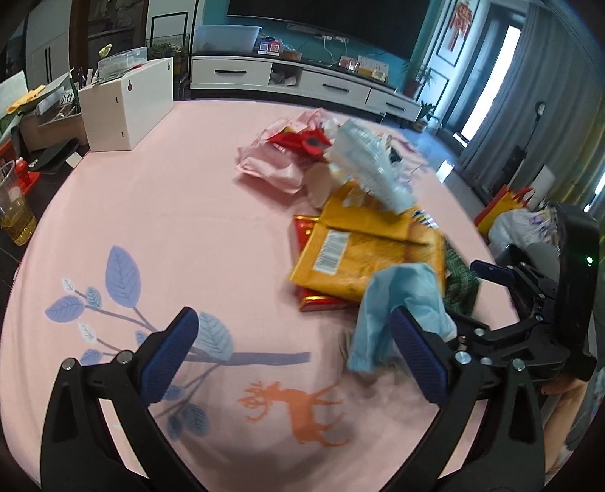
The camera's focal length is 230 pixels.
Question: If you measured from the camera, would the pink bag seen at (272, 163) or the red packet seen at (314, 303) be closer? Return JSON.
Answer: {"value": "red packet"}

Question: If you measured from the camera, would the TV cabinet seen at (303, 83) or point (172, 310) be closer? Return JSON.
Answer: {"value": "point (172, 310)"}

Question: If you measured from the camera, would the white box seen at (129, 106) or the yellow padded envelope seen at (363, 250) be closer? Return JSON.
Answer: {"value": "yellow padded envelope"}

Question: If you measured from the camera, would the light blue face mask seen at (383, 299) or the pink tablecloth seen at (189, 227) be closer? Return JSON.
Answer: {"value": "light blue face mask"}

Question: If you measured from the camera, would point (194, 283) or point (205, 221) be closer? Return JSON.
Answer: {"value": "point (194, 283)"}

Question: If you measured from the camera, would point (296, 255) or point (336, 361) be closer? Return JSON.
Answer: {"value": "point (336, 361)"}

